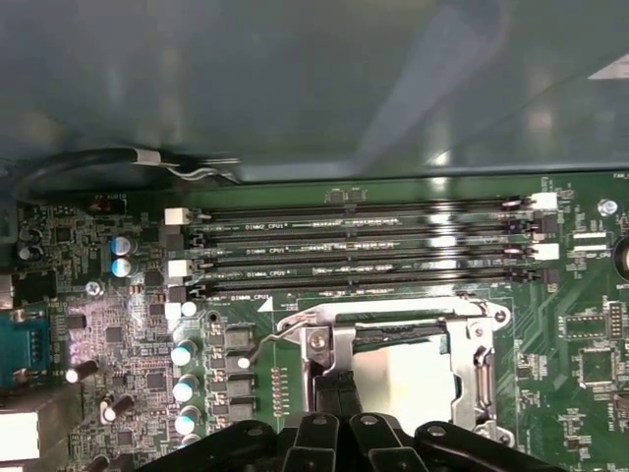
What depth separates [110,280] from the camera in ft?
0.55

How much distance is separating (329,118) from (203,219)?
3.37 inches

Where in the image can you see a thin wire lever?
(263, 339)

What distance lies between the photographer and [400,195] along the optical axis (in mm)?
170

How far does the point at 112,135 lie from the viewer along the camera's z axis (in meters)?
0.10

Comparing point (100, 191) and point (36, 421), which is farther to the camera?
point (100, 191)

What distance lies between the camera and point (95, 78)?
70 millimetres

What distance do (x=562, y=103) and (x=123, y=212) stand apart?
0.524 ft

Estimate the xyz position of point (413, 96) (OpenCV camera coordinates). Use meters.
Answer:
(0.021, -0.030, 0.082)

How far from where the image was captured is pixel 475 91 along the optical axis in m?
0.08

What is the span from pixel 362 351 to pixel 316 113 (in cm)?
10.6

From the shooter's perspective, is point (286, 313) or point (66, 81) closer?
point (66, 81)

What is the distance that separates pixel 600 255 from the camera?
6.90 inches

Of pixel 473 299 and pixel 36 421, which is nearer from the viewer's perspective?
pixel 36 421

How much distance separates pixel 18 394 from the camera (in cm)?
15.0

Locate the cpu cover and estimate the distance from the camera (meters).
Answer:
(481, 370), 0.167 meters

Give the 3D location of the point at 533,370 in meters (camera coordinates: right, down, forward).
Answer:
(0.099, 0.059, 0.174)

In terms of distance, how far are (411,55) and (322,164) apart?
0.294 feet

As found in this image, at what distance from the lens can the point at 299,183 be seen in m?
0.17
